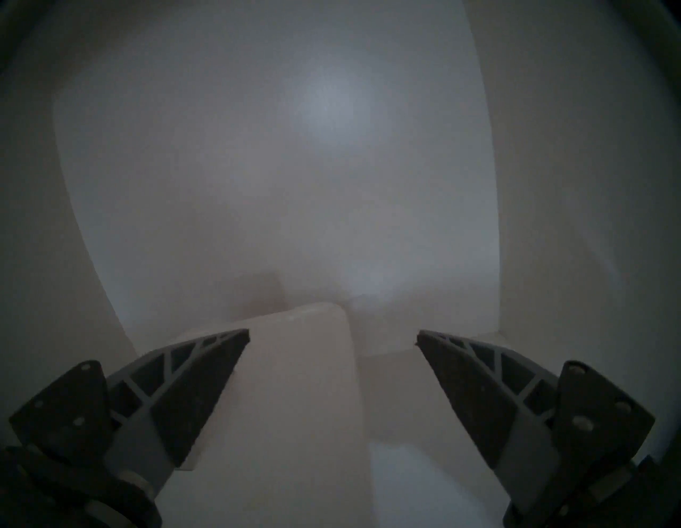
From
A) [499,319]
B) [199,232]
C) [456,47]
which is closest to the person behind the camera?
[456,47]

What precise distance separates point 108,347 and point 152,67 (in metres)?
0.67

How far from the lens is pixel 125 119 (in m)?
0.46

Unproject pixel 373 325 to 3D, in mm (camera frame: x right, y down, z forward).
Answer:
(85, 151, 598)

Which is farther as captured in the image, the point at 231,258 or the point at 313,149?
the point at 231,258

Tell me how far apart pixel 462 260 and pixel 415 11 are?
1.609ft

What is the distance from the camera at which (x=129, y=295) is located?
595 mm

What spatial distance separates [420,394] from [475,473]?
0.609ft

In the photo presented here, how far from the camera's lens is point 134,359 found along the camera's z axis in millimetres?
637

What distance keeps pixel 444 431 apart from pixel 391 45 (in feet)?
2.20

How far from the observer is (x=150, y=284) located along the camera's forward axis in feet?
1.91

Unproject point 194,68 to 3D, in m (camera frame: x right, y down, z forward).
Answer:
(-0.273, -0.366, 0.429)

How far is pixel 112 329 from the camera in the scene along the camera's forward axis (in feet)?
1.95

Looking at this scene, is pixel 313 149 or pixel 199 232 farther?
pixel 199 232

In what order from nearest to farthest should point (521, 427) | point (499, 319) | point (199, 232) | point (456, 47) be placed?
1. point (521, 427)
2. point (456, 47)
3. point (199, 232)
4. point (499, 319)

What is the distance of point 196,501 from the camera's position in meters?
0.27

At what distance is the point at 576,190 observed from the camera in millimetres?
285

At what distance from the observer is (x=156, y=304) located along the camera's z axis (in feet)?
1.97

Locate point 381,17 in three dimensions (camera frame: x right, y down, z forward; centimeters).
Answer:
(8.0, -43.2, 39.4)

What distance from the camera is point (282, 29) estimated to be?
406 millimetres

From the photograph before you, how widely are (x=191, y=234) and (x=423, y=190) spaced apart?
49.2 cm

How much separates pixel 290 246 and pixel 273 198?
10.3cm
